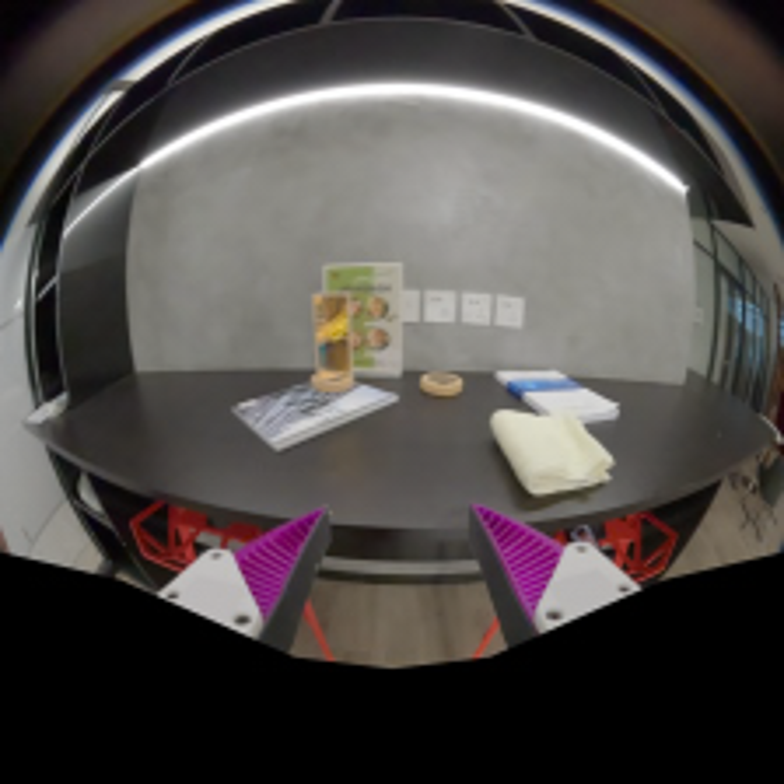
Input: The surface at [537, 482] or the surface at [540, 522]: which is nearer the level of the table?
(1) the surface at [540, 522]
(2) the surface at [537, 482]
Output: (1) the surface at [540, 522]
